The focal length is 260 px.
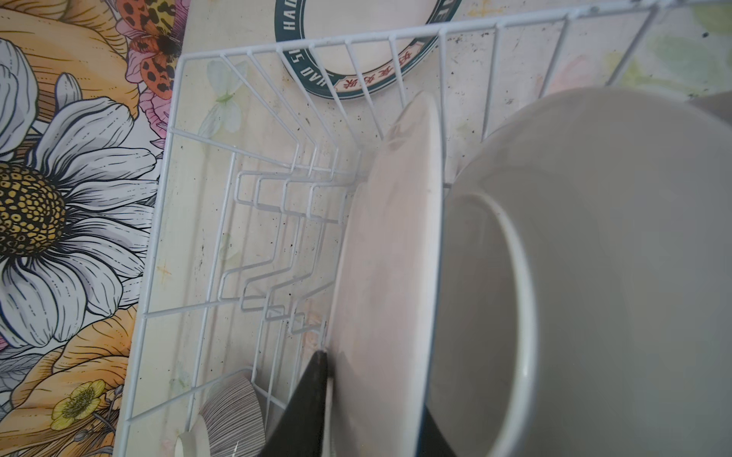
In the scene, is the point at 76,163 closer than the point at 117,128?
Yes

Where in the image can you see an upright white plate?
(388,257)

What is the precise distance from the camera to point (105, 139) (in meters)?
0.36

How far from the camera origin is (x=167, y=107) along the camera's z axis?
1.367 ft

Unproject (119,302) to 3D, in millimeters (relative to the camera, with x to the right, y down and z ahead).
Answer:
(-378, 123, 409)

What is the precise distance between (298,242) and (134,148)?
1.023 feet

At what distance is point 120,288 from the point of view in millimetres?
407

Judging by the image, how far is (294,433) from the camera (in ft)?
0.20

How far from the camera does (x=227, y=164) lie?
340 millimetres

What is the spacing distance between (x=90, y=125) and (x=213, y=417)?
0.38 m

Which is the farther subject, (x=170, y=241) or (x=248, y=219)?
(x=170, y=241)

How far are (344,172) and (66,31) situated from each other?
0.37m

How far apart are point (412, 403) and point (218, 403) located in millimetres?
282

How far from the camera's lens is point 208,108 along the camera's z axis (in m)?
0.36

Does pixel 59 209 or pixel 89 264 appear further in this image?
pixel 89 264

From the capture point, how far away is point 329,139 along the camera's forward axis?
0.28 meters

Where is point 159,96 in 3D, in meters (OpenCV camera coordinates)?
(-0.309, -0.181, 0.403)

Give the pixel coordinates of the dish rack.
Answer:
[467,27]

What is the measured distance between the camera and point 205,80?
0.36 meters
